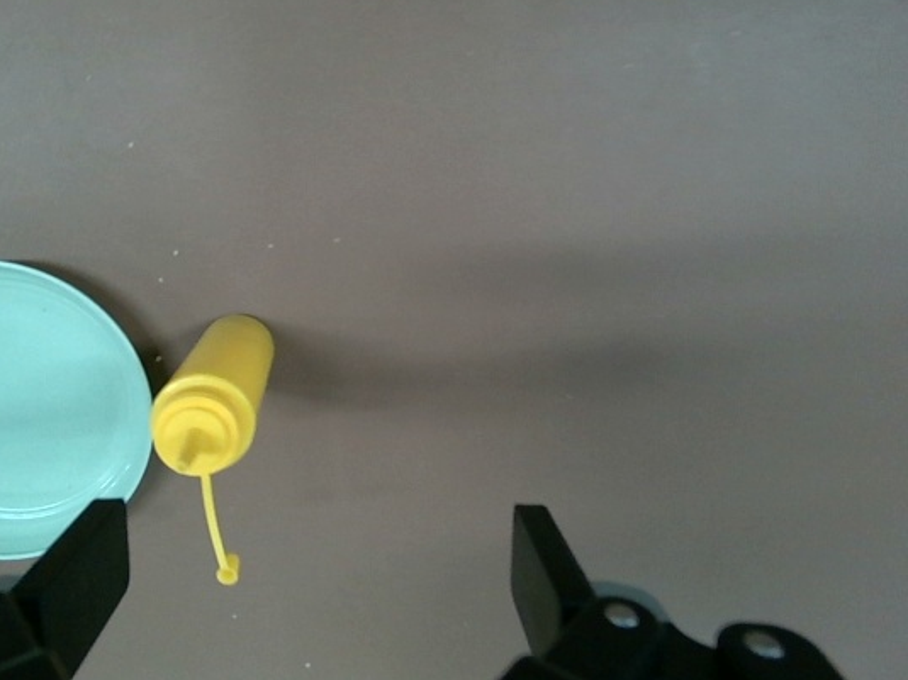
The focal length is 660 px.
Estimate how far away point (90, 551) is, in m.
0.129
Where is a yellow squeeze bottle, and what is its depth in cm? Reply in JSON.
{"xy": [207, 404], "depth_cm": 29.2}
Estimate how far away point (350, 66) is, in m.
0.408
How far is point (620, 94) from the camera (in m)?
0.422
